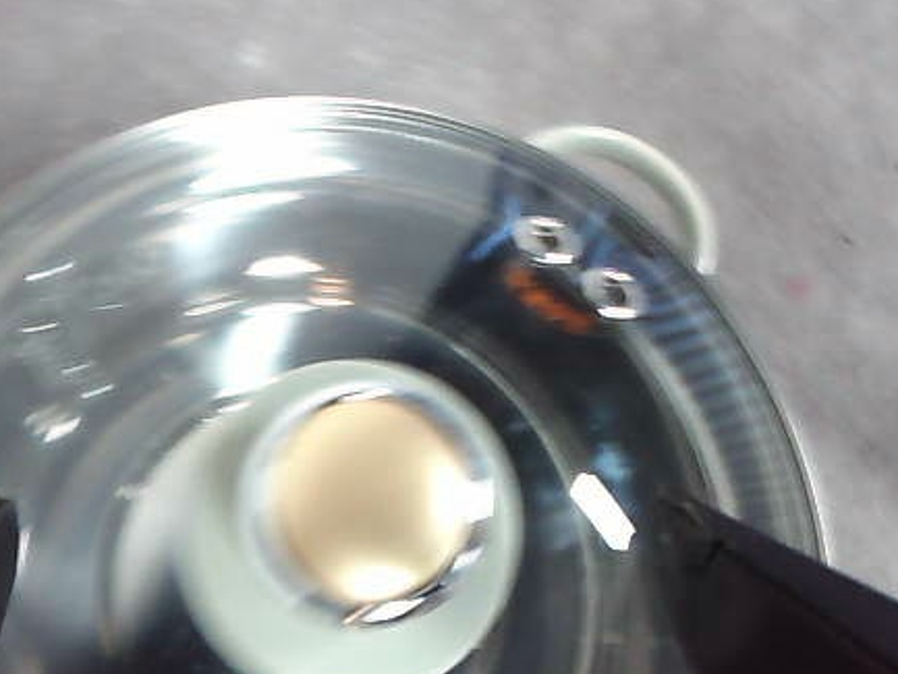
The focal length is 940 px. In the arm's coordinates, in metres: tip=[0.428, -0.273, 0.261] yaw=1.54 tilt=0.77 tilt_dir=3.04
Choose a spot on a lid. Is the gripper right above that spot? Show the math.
Lid: at (328, 384)
Spot straight below the gripper: (322, 616)
Gap right in the image ~ 0.001 m
Gap up in the image ~ 0.045 m
Image right, in the arm's axes = (cos(yaw), sin(yaw)) = (cos(1.54), sin(1.54)) = (0.031, 1.000)
Image up, in the arm's axes = (-sin(yaw), cos(yaw)) = (-1.000, 0.031)
Move = gap right * image right + gap up * image up = 0.001 * (0.031, 1.000) + 0.045 * (-1.000, 0.031) = (-0.045, 0.002) m
New position = tip + move = (0.428, -0.273) + (-0.045, 0.002) = (0.383, -0.271) m
Distance to move = sqrt((-0.045)**2 + 0.002**2) = 0.045 m
Lined up (within 0.02 m)? 0.045 >= 0.02, so no
